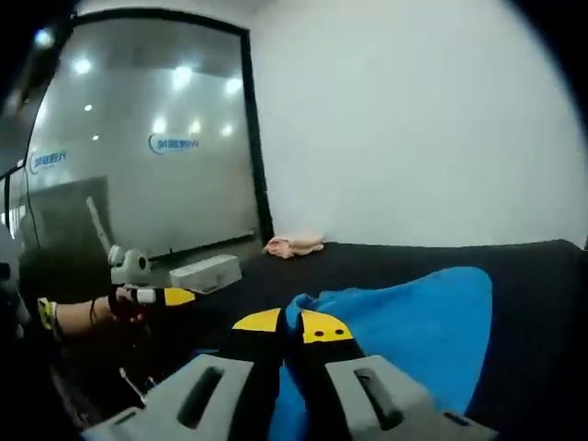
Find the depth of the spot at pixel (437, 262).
Roughly 0.384 metres.

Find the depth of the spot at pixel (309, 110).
Roughly 0.734 metres.

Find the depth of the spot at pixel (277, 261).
Roughly 0.645 metres.

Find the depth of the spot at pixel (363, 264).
Roughly 0.498 metres.

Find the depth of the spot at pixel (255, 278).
Roughly 0.500 metres.

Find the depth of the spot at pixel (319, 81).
Roughly 0.663 metres.

